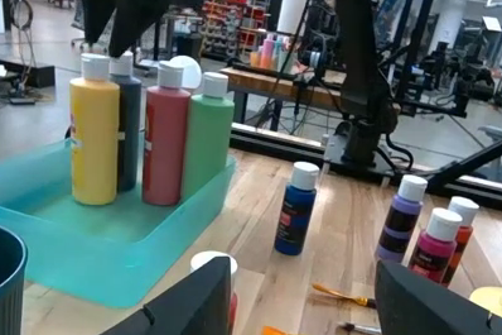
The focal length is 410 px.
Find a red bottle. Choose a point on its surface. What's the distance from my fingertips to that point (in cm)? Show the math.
Where the fingertips would meet: pixel (306, 285), depth ≈ 11.0 cm
Red bottle: pixel (167, 96), depth ≈ 45.1 cm
Ahead = object depth - fingertip depth = 45.1 - 11.0 = 34.1 cm
Right of the fingertips ≈ -12.2 cm
Down from the fingertips ≈ -14.8 cm
Straight-line distance = sqrt(ahead^2 + right^2 + down^2) = sqrt(34.1^2 + (-12.2)^2 + (-14.8)^2) = 39.1 cm
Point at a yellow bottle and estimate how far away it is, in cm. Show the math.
Pixel: (93, 91)
Edges: (95, 54), (95, 204)
Size in the image = 204 - 54 = 150 px
True size ≈ 16.7 cm
Distance from the camera = focal length * true size / size in the image = 410 * 16.7 / 150 = 45.6 cm
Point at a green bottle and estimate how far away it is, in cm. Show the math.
Pixel: (211, 106)
Edges: (187, 135), (229, 139)
Size in the image = sqrt((229 - 187)^2 + (139 - 135)^2) = 42 px
True size ≈ 4.7 cm
Distance from the camera = focal length * true size / size in the image = 410 * 4.7 / 42 = 45.9 cm
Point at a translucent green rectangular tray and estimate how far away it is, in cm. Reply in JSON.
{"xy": [107, 248], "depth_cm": 30.5}
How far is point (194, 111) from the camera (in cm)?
45.7
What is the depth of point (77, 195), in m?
0.478
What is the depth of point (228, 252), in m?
0.449
